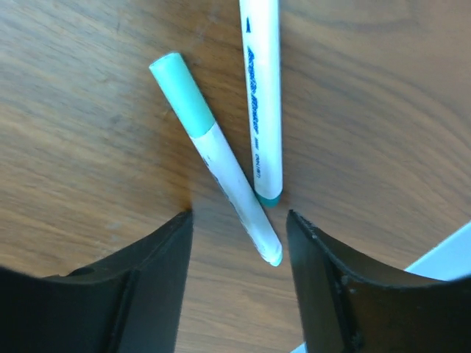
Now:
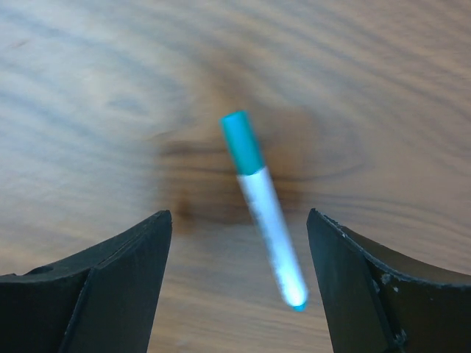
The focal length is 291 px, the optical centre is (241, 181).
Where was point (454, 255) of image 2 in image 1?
[450, 172]
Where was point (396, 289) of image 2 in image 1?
on the gripper
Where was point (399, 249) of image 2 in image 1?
[400, 153]
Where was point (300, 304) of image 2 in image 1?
[273, 196]
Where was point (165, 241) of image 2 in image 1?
on the gripper
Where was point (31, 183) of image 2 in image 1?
out of view
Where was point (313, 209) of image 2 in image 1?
on the gripper
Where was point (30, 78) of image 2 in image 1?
out of view
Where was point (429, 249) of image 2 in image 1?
[429, 160]
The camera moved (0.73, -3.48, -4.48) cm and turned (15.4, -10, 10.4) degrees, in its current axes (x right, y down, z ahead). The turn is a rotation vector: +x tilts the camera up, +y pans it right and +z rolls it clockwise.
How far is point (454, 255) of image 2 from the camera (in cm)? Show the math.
Same point in image 1: (450, 172)
Lens distortion: small
Without the rotation = (450, 172) rotated by (-15.4, 10, -10.4) degrees = (543, 206)
Parallax in x = 543 − 454 = 89 px
Pixels from centre = 543 − 241 = 302 px
Depth = (focal length × move right − pixels from centre × move ahead) ÷ parallax = (291 × 0.73 − 302 × (-4.48)) ÷ 89 = (212.43 − (-1352.96)) ÷ 89 = 1565.39 ÷ 89 = 17.6 cm
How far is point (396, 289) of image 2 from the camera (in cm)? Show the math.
Same point in image 1: it moves with the camera, so can't triangulate
Estimated depth ≈ 6.5 cm
